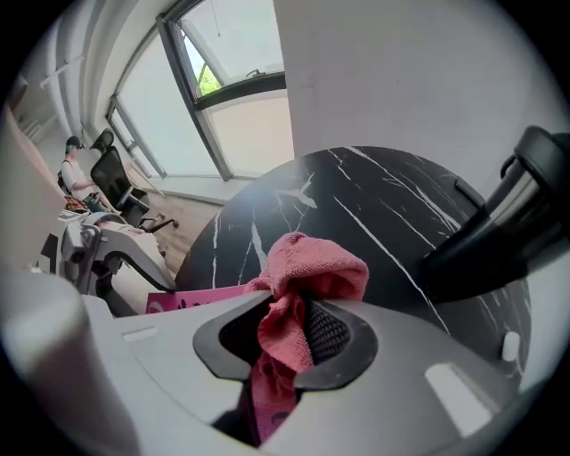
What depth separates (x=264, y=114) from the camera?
0.811 meters

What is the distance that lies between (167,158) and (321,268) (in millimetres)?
2797

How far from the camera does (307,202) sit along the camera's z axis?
0.222 metres

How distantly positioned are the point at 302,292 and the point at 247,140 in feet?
4.234

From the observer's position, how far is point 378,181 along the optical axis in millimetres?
229

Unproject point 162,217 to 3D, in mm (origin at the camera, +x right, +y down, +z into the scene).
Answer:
(-1659, -105, 1466)

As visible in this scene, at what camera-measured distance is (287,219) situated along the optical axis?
20.8 cm

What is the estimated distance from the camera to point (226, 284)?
0.531 ft

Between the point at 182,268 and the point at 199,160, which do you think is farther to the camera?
the point at 199,160

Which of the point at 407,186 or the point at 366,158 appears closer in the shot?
the point at 407,186

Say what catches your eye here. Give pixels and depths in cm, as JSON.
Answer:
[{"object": "cloth", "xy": [307, 267], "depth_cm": 8.9}]

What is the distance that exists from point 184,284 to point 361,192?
0.327m

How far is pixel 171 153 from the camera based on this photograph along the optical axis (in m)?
1.569

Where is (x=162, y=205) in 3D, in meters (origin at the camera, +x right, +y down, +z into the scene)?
(-1.916, -0.317, 1.683)

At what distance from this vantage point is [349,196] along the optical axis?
0.217m

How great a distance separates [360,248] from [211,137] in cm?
149.3

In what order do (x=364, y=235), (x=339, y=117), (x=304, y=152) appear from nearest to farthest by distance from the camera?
(x=364, y=235)
(x=339, y=117)
(x=304, y=152)

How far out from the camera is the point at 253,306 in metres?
0.074
